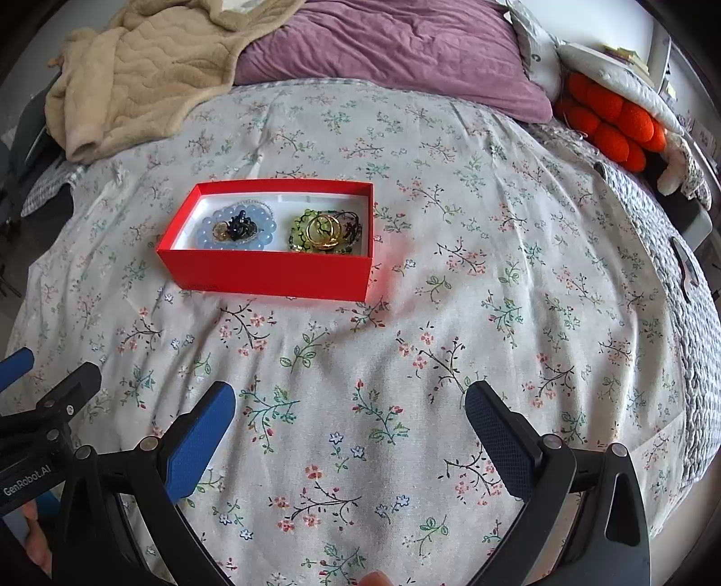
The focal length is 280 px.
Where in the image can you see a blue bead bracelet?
[239, 230]

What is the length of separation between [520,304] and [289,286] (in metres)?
0.212

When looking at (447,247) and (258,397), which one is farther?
(447,247)

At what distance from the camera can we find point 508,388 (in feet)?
0.634

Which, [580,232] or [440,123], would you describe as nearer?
[580,232]

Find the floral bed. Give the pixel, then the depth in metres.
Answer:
(451,316), 0.221 metres

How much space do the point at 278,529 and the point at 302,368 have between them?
0.123 metres

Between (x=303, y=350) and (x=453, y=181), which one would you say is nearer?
(x=303, y=350)

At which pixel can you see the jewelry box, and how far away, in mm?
(271, 271), 203 mm

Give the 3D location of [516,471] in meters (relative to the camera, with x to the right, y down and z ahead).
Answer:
(0.048, 0.049, 0.061)

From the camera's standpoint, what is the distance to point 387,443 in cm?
17.2

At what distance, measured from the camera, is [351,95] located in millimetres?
380

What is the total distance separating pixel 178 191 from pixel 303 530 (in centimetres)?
39.7

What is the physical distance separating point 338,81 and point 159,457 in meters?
0.617

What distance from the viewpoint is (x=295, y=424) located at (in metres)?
0.181

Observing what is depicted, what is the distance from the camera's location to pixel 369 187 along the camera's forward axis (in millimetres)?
236

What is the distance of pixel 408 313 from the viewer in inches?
8.65

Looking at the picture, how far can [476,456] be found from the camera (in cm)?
16.3

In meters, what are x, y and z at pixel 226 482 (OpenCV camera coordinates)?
(-0.087, 0.122, 0.150)

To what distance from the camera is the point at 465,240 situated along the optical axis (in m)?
0.274
